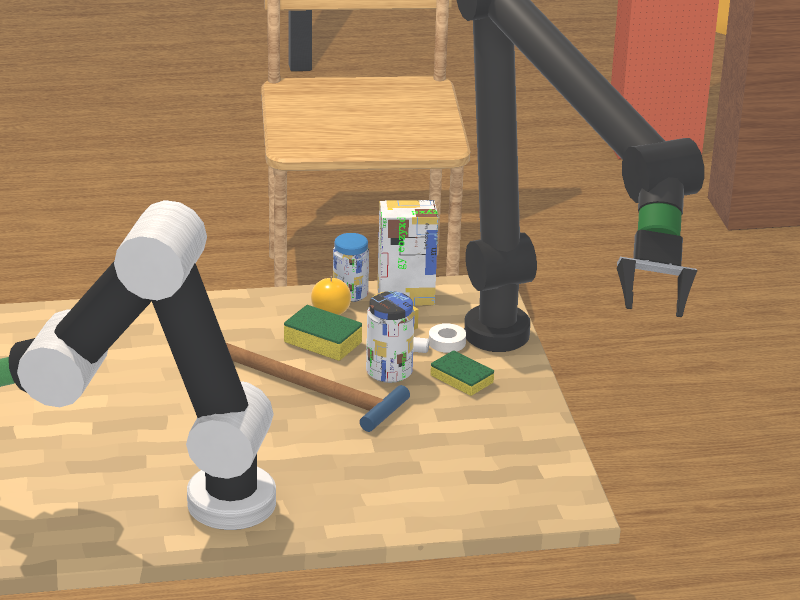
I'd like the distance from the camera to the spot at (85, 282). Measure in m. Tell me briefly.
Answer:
Looks like 4.88 m.
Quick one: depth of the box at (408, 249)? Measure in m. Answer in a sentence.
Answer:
It's about 3.57 m away.
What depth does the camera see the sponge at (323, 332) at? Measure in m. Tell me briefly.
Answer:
Maybe 3.47 m.
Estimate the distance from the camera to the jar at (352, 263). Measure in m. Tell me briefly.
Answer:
Looks like 3.59 m.
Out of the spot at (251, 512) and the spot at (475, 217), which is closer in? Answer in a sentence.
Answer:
The spot at (251, 512) sits closer.
